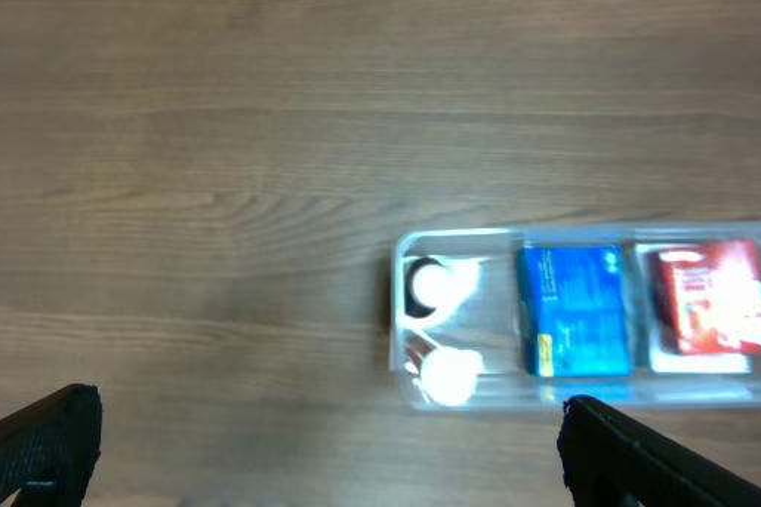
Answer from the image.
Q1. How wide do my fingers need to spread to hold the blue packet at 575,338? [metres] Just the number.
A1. 0.083

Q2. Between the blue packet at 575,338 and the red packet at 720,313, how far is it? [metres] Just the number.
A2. 0.106

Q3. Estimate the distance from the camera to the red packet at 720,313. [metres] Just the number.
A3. 0.373

